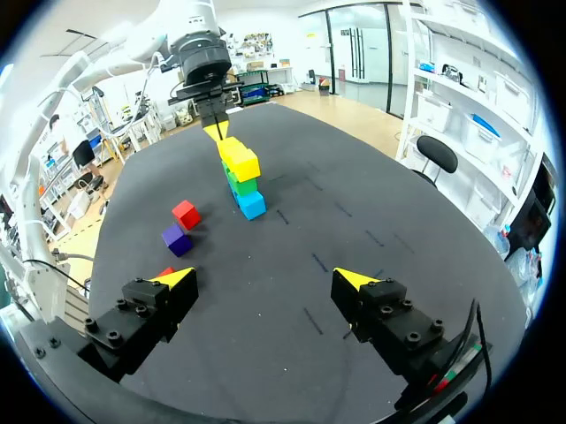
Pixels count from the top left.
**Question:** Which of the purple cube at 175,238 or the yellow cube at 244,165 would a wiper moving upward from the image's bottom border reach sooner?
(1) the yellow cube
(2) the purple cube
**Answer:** 2

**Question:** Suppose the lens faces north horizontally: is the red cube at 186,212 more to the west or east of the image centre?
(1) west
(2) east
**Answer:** 1

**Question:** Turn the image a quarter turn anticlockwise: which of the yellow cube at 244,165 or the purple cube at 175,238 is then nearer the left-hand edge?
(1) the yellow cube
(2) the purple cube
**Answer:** 1

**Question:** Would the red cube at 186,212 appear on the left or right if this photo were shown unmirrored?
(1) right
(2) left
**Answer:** 2

